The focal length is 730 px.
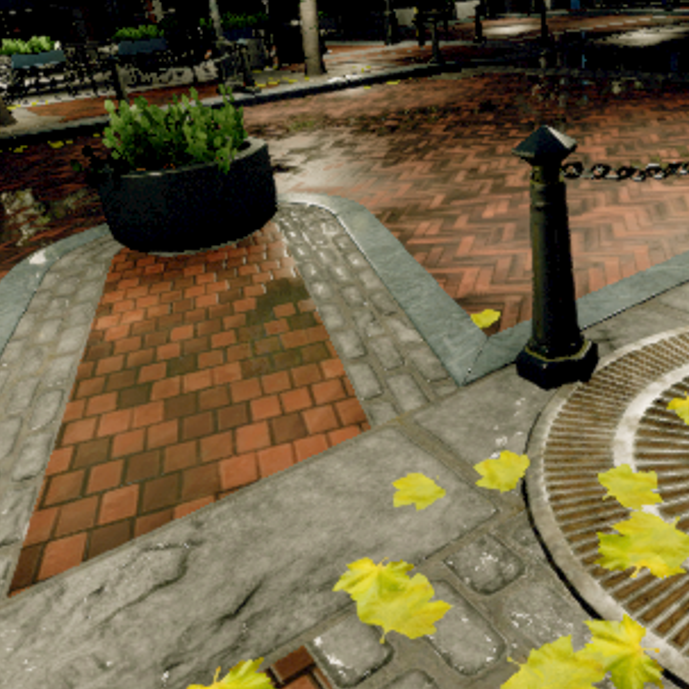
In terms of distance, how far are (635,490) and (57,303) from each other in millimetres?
3253

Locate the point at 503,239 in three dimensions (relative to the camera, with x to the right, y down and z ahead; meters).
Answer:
(1.00, -0.66, 4.39)

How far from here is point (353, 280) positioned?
12.4 ft

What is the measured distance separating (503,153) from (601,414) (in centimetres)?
479

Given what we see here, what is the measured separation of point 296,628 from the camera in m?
1.79

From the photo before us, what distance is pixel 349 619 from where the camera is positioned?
5.82 feet

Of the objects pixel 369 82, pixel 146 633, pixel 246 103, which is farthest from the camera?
pixel 369 82

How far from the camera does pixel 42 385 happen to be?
129 inches

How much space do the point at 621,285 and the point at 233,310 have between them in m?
1.88

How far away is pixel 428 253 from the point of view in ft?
14.4

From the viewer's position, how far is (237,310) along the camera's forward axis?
3713 mm

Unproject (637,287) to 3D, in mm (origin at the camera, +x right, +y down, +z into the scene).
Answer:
(1318, -256, 3066)

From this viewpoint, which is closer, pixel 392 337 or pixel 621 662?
pixel 621 662

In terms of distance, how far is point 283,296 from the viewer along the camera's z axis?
12.5ft

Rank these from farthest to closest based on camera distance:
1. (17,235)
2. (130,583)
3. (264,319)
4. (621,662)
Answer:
1. (17,235)
2. (264,319)
3. (130,583)
4. (621,662)

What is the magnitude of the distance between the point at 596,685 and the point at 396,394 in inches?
52.8

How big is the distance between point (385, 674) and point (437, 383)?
1224 millimetres

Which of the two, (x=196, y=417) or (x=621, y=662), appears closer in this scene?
(x=621, y=662)

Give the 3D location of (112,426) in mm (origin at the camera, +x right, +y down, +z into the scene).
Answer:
(-805, 282, 2884)

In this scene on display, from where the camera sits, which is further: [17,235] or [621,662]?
[17,235]

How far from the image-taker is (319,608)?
1826mm

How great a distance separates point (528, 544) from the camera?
6.07 ft

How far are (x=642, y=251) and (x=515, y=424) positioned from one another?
2026 millimetres
